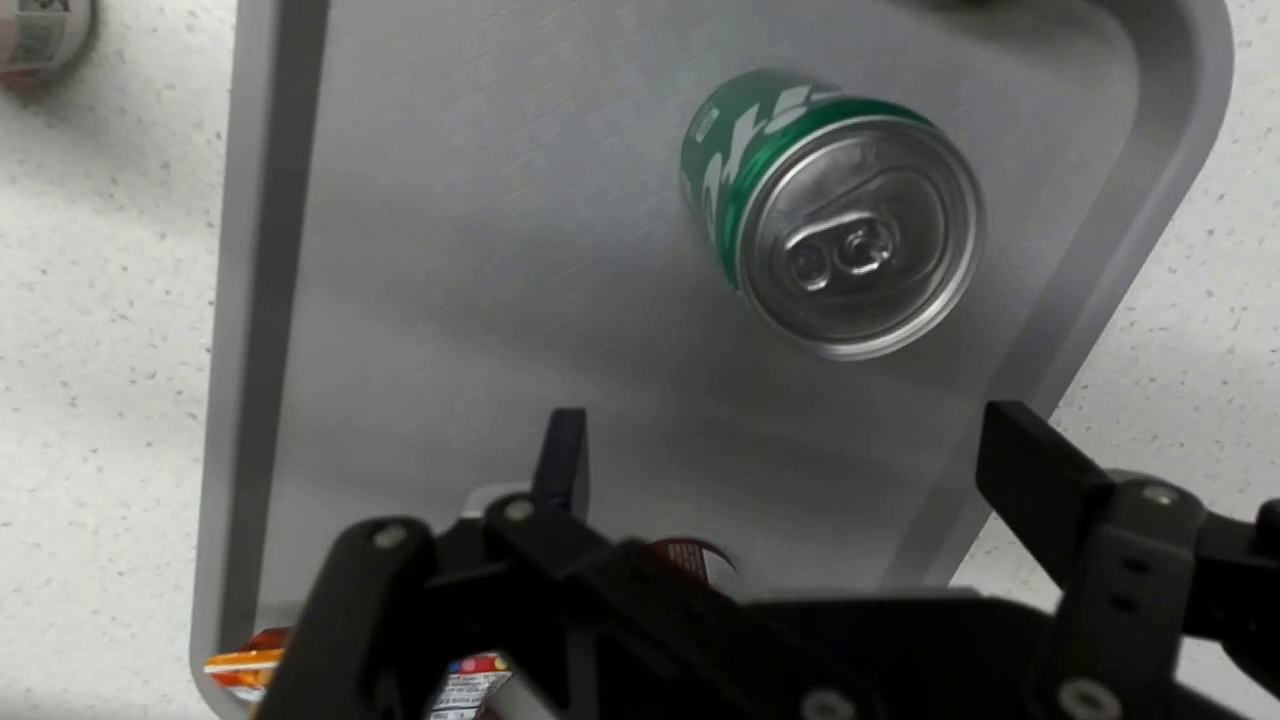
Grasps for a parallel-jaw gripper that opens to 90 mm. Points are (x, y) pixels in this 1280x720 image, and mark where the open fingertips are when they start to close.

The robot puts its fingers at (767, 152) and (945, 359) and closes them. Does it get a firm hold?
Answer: No

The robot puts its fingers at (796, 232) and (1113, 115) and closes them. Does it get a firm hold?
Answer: No

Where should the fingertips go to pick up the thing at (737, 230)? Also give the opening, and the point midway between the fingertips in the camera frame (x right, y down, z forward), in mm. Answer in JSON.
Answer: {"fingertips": [[720, 318], [938, 87]], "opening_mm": 76, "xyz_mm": [44, -36, 183]}

